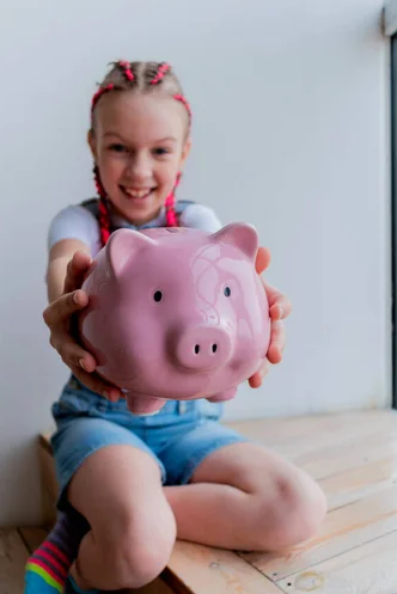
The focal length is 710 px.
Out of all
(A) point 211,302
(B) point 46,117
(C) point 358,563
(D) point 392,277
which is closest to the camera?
(A) point 211,302

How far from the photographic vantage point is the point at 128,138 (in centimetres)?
86

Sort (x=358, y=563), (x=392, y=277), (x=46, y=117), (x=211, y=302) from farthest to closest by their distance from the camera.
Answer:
(x=392, y=277), (x=46, y=117), (x=358, y=563), (x=211, y=302)

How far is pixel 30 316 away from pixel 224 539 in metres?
0.58

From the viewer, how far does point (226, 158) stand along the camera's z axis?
55.0 inches

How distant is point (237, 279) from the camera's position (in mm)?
591

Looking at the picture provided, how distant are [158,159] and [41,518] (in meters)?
0.75

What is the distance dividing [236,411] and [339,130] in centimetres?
62

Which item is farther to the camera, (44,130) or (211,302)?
(44,130)

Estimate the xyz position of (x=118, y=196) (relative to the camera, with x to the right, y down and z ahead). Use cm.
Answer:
(-10, -13, 93)

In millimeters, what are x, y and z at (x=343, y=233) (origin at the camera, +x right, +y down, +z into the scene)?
(307, -134, 1510)

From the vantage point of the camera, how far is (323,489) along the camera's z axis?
108 cm

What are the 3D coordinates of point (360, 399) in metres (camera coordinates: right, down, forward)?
(0.35, 0.22, 1.55)

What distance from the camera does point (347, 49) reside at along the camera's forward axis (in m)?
1.48

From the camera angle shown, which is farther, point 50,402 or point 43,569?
point 50,402

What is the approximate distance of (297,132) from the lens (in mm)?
1451

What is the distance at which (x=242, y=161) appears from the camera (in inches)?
55.4

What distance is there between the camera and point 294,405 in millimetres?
1489

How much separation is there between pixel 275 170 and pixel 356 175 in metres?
0.19

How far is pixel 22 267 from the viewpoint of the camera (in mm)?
1262

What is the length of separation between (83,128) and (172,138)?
1.53ft

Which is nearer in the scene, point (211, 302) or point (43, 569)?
point (211, 302)

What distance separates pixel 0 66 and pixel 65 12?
0.15m
